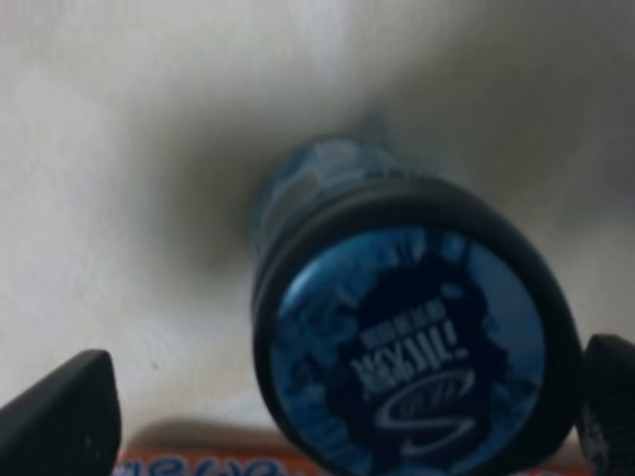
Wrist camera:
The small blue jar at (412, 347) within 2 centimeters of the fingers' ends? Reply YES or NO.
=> NO
